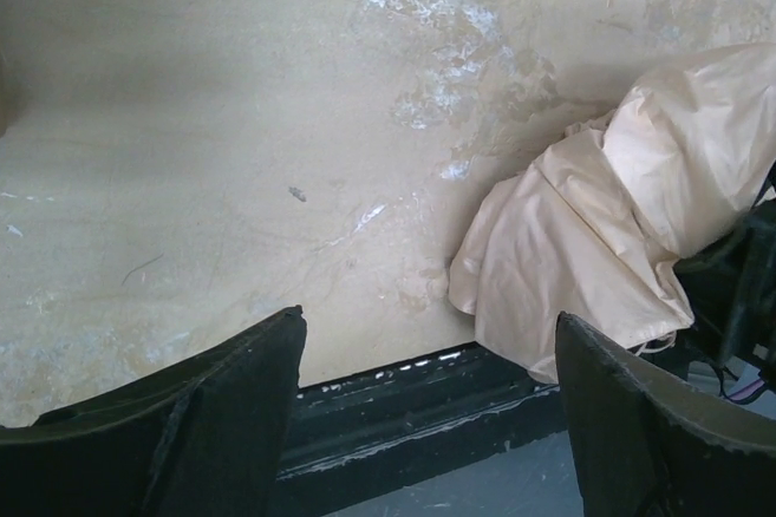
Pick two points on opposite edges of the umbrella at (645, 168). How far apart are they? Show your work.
Physical size ≈ 22.3 cm
Opposite edges: (521, 366), (722, 48)
Size in the image = sqrt((722 - 521)^2 + (366 - 48)^2) = 376 px
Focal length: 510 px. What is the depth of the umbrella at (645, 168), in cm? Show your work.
Depth = focal length * physical size / size in the image = 510 * 22.3 / 376 = 30.2 cm
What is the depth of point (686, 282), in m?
0.290
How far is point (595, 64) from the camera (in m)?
0.381
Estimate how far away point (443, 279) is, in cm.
38.3
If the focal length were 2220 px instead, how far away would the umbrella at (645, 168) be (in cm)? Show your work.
Depth = focal length * physical size / size in the image = 2220 * 22.3 / 376 = 131.7 cm
